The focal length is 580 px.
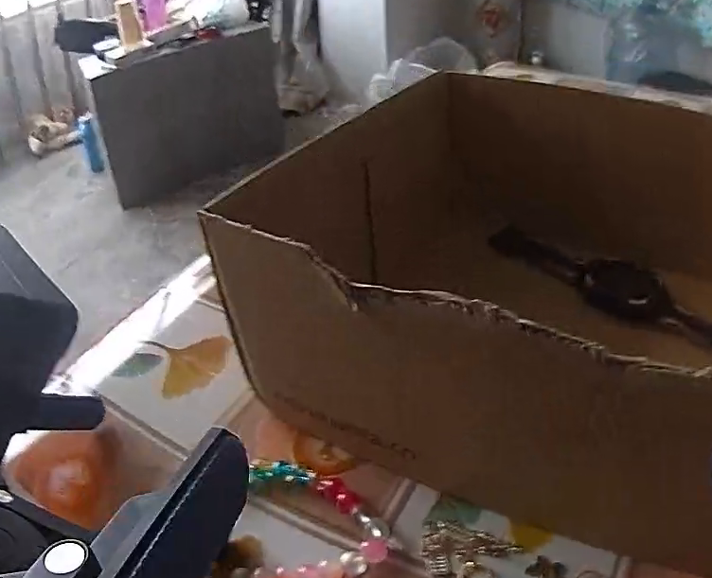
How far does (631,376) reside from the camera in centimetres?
15.1

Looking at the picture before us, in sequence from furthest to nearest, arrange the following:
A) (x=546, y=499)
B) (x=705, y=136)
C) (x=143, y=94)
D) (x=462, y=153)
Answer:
(x=143, y=94) > (x=462, y=153) > (x=705, y=136) > (x=546, y=499)

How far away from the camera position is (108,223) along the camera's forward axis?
1.536 m

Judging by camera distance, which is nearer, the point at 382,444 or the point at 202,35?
the point at 382,444

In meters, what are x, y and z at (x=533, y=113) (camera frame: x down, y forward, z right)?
(-0.114, 0.349, 0.111)

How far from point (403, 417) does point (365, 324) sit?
0.150 ft

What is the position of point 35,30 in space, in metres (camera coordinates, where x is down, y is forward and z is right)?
(-1.049, 2.026, -1.428)

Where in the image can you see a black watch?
[650,288]

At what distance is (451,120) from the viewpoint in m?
0.386

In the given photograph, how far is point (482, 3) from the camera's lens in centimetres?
191.3

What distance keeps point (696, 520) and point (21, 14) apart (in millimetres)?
2651

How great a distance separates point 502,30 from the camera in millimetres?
1948

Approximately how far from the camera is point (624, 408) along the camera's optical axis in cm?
16.0

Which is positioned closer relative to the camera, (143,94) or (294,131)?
(143,94)

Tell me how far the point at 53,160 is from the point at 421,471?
2.264 m

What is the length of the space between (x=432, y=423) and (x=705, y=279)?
0.241 m

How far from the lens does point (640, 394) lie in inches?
6.02

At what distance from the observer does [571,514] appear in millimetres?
203
